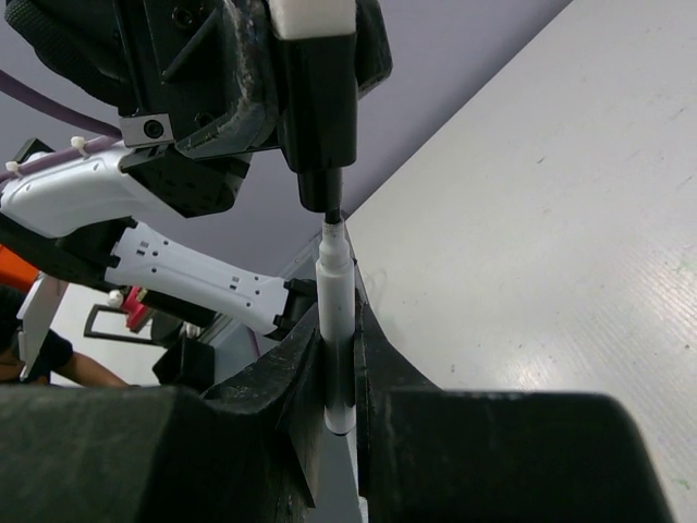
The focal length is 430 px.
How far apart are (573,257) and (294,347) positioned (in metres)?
0.426

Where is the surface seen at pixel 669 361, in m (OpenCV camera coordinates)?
(0.257, 0.084, 0.348)

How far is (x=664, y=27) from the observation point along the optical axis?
0.496m

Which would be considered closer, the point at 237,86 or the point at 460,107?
the point at 237,86

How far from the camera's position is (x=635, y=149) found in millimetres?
453

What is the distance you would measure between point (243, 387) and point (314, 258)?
757 millimetres

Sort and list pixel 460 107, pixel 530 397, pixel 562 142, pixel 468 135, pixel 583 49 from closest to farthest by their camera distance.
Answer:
pixel 530 397 < pixel 562 142 < pixel 583 49 < pixel 468 135 < pixel 460 107

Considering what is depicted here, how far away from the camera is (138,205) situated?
1.034ft

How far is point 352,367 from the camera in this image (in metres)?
0.088

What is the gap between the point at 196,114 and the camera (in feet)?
0.418

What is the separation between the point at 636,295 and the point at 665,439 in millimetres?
124

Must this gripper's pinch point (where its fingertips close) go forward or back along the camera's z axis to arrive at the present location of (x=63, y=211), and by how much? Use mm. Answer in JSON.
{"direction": "forward", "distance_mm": 195}

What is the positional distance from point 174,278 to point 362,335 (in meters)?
0.415

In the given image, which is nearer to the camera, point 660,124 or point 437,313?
point 660,124

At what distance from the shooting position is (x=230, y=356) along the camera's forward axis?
2.944 ft

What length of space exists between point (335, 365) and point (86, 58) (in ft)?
0.627

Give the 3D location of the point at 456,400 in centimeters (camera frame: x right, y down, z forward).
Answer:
(0.8, 1.1, 3.3)

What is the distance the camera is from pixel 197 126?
12.7 cm

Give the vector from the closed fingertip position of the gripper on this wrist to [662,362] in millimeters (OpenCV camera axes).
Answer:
(258, 67, 202)

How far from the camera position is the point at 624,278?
0.403m

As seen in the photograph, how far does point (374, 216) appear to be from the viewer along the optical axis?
0.754m

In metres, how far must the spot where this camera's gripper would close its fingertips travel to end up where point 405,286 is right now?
0.474

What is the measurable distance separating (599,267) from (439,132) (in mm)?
388

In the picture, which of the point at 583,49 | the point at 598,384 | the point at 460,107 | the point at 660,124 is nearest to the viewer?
the point at 598,384

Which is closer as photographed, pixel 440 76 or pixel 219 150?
pixel 219 150

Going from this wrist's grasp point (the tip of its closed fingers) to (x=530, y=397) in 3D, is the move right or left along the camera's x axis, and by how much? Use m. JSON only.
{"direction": "right", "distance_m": 0.019}

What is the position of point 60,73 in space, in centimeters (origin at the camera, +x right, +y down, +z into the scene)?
(-14.8, -9.3, 21.2)
